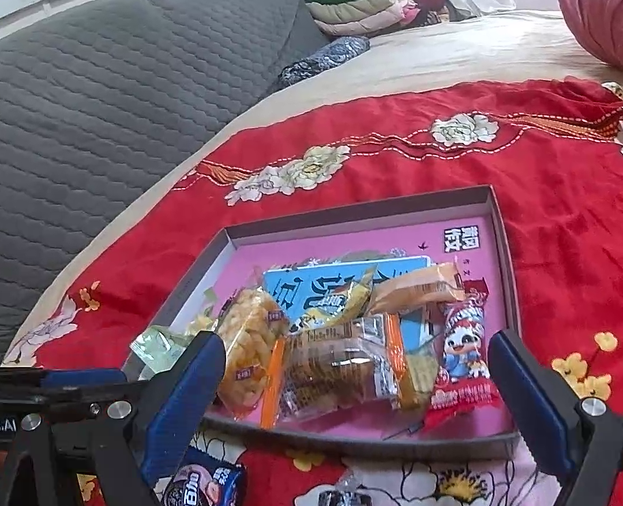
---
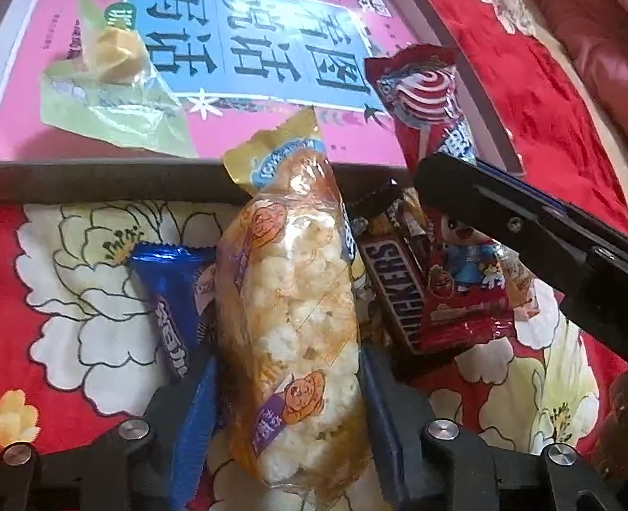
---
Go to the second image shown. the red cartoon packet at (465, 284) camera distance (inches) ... 5.5
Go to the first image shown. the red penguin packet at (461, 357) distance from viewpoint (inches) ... 6.5
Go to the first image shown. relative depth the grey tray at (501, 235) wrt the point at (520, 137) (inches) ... -4.7
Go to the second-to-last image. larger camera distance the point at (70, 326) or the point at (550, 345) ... point at (70, 326)
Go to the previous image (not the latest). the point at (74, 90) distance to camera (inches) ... 25.7
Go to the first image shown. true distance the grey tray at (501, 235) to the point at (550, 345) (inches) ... 3.6
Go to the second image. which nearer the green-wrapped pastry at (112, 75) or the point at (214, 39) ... green-wrapped pastry at (112, 75)
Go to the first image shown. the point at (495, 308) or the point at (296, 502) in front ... point at (296, 502)
